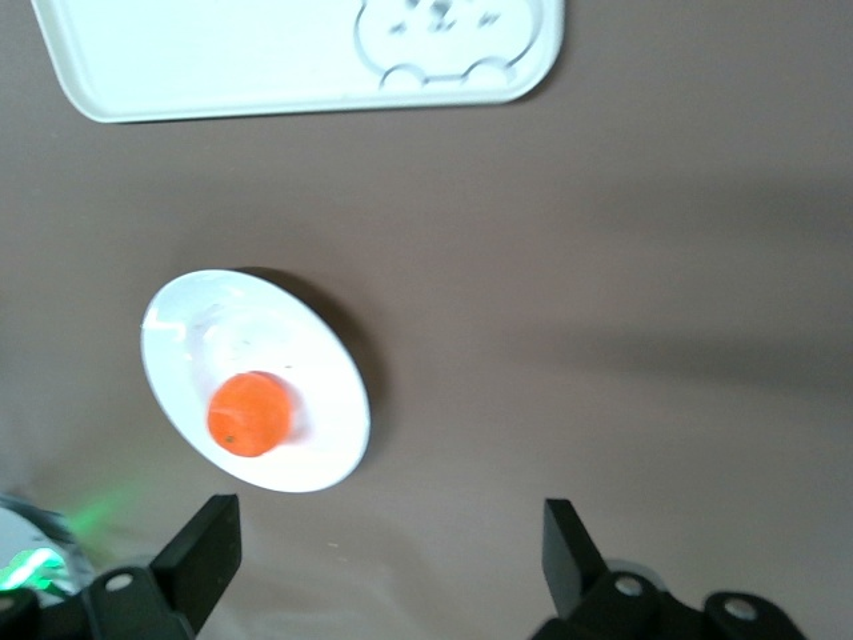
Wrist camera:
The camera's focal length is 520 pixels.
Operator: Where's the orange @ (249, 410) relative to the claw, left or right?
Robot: Left
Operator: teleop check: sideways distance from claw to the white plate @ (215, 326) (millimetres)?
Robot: Left by 176 mm
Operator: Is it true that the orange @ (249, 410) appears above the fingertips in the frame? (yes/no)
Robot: Yes
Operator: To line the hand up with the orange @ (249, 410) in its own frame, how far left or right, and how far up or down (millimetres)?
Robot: Left by 138 mm, down by 45 mm
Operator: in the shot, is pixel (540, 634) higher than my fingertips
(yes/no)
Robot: No
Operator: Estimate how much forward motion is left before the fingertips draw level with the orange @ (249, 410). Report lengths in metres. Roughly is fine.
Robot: 0.27 m
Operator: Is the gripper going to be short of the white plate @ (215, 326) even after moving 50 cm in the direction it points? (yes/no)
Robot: No
